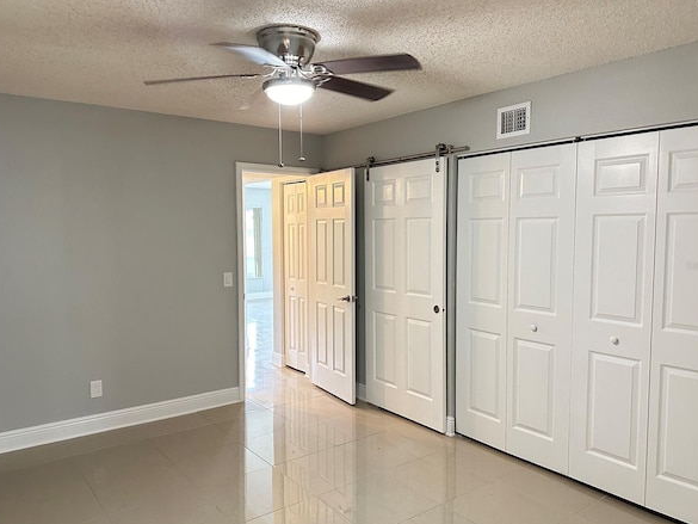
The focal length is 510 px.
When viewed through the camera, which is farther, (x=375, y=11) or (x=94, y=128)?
(x=94, y=128)

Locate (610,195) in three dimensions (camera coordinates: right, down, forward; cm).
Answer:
(142, -36, 276)

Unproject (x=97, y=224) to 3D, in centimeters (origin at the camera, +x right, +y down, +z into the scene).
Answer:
(-185, -27, 374)

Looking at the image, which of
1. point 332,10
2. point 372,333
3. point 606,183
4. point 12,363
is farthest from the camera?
point 372,333

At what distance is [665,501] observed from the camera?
261 cm

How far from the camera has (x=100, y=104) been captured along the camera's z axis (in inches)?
145

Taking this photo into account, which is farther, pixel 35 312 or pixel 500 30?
pixel 35 312

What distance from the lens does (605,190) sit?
2780mm

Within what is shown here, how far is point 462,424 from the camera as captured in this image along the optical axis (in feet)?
12.0

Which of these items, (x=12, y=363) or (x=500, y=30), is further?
(x=12, y=363)

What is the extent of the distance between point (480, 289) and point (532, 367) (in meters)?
0.61

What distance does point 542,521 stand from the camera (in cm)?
262

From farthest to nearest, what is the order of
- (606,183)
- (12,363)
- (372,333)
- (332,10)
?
(372,333), (12,363), (606,183), (332,10)

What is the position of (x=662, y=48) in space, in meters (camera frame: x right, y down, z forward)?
(1.56, -1.06, 2.54)

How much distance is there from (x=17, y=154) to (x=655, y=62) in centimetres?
389

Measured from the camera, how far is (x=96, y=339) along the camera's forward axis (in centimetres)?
377

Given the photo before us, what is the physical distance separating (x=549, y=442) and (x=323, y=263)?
2.37m

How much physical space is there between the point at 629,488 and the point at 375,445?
1.57 metres

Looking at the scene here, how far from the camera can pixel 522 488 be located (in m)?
2.95

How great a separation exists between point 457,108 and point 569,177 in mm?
1012

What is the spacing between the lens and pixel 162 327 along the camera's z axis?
407 centimetres

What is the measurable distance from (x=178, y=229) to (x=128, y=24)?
2078 mm

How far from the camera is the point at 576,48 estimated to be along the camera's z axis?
8.37 ft
